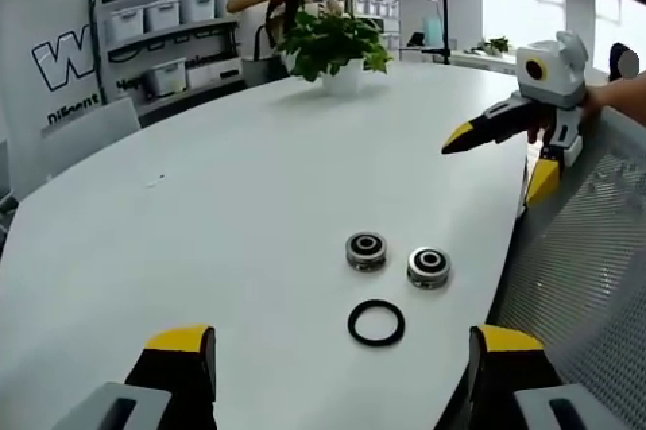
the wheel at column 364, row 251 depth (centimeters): 27.7
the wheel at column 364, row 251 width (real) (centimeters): 4.0
